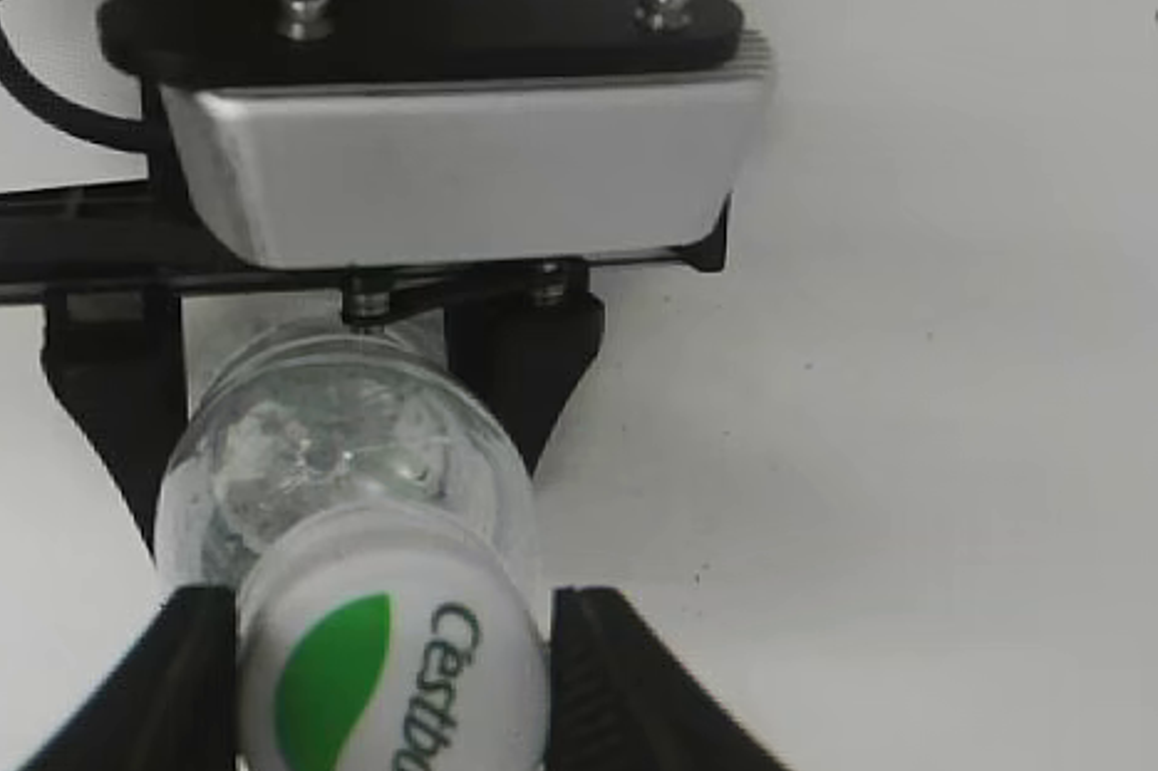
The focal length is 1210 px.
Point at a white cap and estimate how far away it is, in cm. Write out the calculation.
Position in the image: (395, 695)
Opposite edges: (241, 682), (549, 682)
Size in pixels = 549 - 241 = 308 px
Real size ≈ 2.9 cm
Distance from the camera = focal length · real size / size in pixels = 1210 · 2.9 / 308 = 11.4 cm
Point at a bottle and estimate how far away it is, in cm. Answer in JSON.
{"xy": [373, 633], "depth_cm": 11.0}
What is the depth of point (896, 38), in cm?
28.8
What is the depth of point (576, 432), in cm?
29.6
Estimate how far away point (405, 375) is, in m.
0.179
